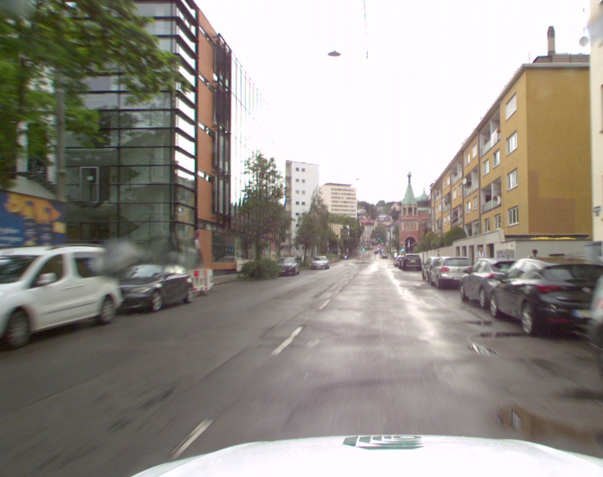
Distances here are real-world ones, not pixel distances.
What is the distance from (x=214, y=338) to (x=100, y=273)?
3.99m

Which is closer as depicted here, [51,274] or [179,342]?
[179,342]

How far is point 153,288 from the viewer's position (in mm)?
13906

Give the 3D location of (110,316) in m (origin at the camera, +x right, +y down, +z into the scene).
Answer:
(-4.23, 1.77, 11.71)

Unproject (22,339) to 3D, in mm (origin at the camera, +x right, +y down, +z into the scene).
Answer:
(-4661, 1721, 9031)

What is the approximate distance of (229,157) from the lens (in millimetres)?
37515

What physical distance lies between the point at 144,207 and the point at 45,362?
24.2 m

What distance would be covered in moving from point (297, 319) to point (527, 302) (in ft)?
16.4

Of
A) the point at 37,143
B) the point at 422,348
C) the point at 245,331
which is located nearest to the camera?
the point at 422,348

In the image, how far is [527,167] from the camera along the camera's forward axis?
1242 inches

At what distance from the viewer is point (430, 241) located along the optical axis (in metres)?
63.0

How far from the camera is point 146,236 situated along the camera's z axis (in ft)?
95.4

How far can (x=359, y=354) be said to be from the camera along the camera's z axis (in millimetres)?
7112

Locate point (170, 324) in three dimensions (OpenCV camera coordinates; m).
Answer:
(-2.74, 1.84, 10.95)

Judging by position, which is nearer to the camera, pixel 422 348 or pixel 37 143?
pixel 422 348

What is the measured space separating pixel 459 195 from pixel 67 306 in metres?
55.3

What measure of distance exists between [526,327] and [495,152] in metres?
37.1

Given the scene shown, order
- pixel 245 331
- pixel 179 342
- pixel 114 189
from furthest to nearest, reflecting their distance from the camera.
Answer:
pixel 114 189
pixel 245 331
pixel 179 342

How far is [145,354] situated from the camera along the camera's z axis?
25.4 feet

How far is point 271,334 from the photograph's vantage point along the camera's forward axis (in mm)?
9280

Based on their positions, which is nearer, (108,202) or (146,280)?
(146,280)

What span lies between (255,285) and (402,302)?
10091 millimetres

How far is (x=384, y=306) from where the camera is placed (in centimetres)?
1297
